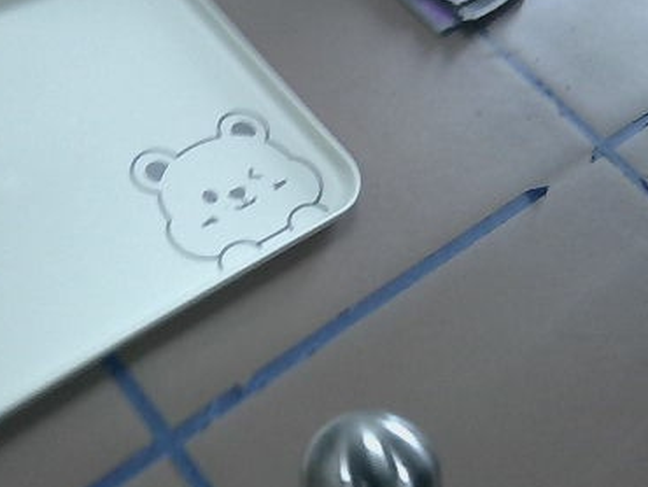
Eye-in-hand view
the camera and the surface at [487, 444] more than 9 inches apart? yes
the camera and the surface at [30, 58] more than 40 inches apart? no
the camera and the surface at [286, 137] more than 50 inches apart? no
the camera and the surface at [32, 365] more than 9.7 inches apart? yes
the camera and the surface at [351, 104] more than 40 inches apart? no
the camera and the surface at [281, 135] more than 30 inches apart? no
